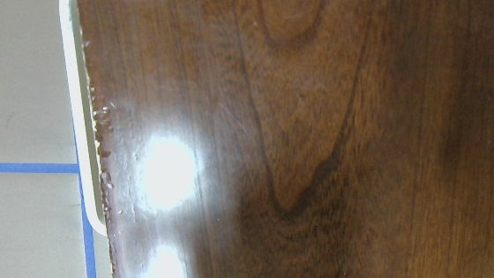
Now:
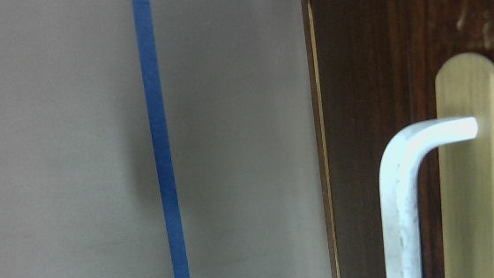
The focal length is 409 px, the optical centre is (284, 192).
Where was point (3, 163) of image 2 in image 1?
out of view
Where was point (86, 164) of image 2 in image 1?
[28, 41]
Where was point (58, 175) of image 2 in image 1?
[12, 45]
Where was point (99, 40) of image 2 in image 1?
out of view
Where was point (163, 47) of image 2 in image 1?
out of view
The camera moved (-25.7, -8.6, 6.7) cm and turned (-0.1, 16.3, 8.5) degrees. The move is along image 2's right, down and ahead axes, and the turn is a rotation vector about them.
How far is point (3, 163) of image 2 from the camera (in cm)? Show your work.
Same point in image 1: out of view, so can't triangulate
Estimated depth ≈ 23.1 cm
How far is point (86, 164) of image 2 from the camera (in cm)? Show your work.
Same point in image 1: (28, 41)
Lens distortion: small
With the camera's turn undone = (28, 41) rotated by (0.1, -16.3, -8.5) degrees = (-204, 58)
Disparity in x = -204 - 86 = -290 px
Pixels from centre = -204 - 284 = -488 px
Depth = (focal length · move right - pixels from centre · move ahead) / disparity = (409 · (-25.7) - (-488) · 6.7) / (-290) = (-10511.3 - (-3269.6)) / (-290) = -7241.7 / (-290) = 25.0 cm
